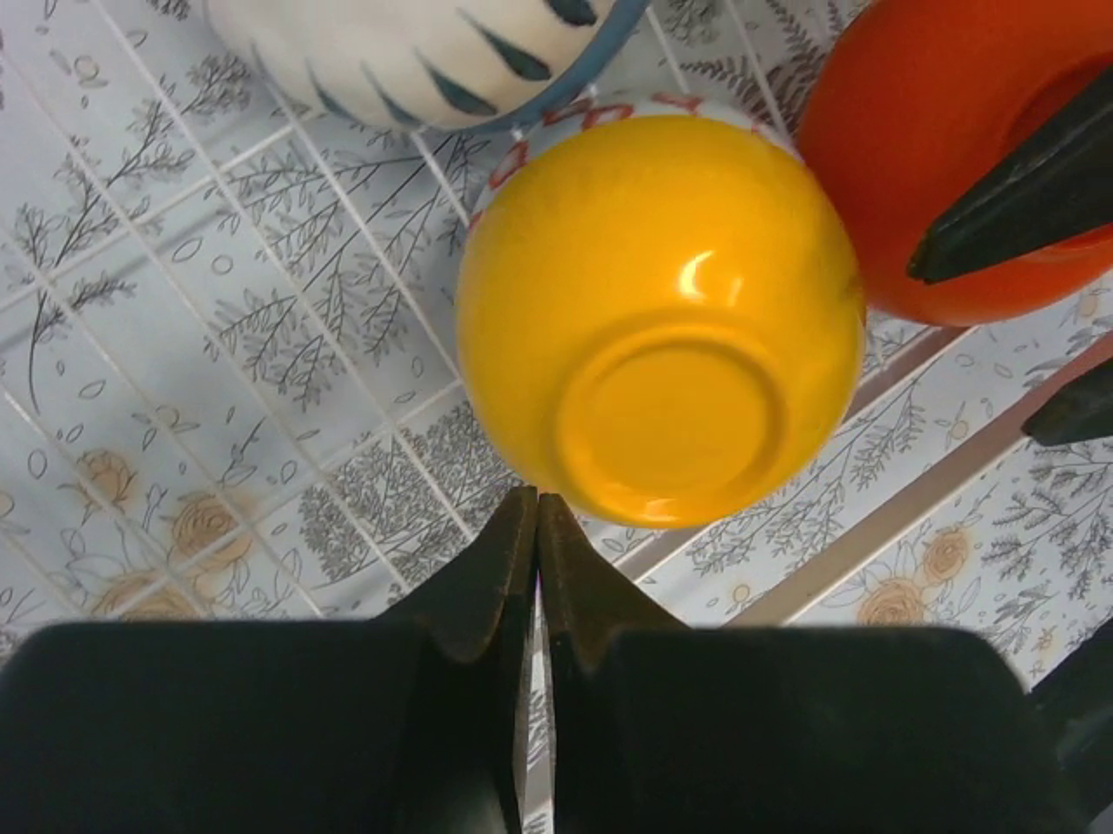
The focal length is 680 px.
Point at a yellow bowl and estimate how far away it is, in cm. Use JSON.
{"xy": [659, 348], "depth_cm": 14.1}
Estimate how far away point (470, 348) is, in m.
0.17
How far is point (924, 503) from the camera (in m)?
0.33
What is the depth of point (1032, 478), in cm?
34.2
